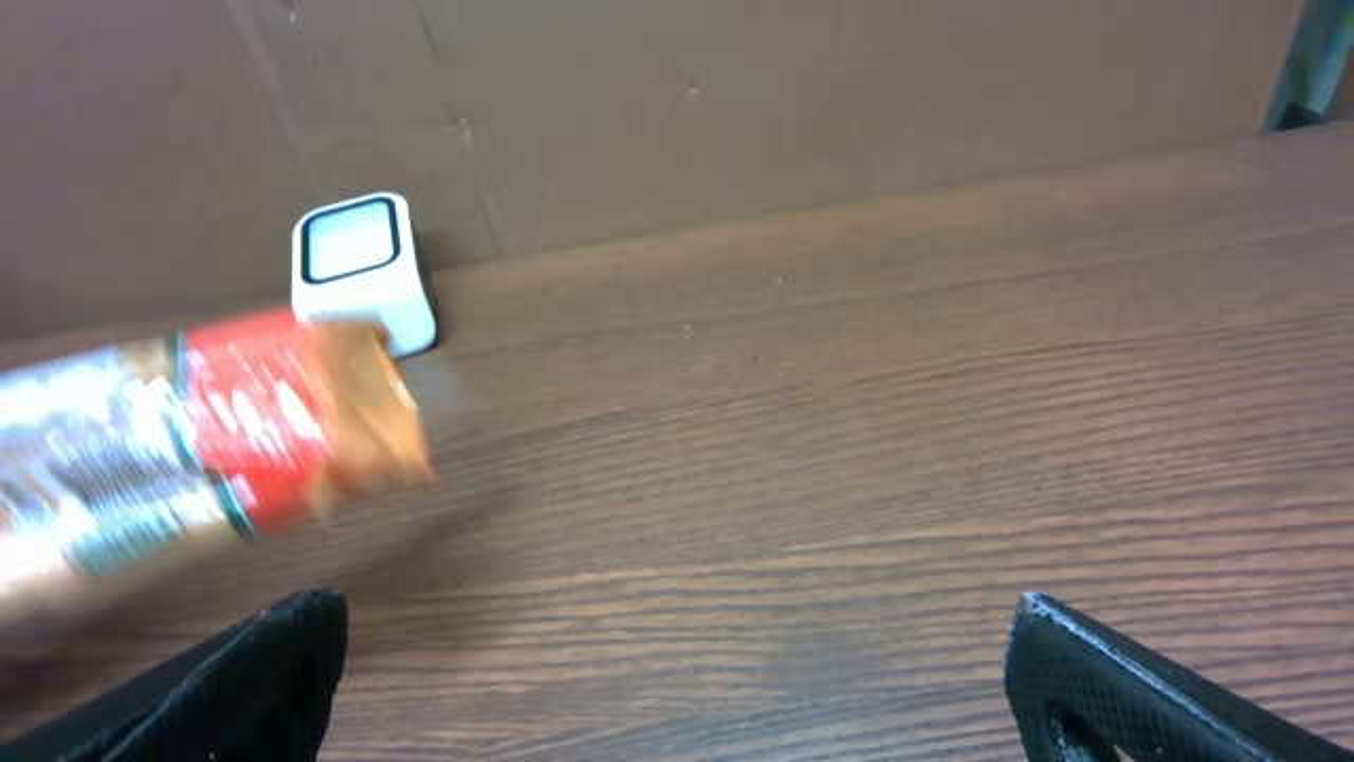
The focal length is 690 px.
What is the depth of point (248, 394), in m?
0.232
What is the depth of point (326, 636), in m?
0.091
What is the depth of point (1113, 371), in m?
0.371
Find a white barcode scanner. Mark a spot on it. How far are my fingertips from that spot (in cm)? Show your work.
Where the fingertips would meet: pixel (669, 630), depth ≈ 9.5 cm
White barcode scanner: pixel (360, 271), depth ≈ 49.5 cm
Ahead = object depth − fingertip depth = 49.5 − 9.5 = 40.0 cm
Right of the fingertips ≈ -22.4 cm
Down from the fingertips ≈ -11.2 cm
Total distance = √(ahead² + right² + down²) = √(40.0² + (-22.4)² + (-11.2)²) = 47.2 cm
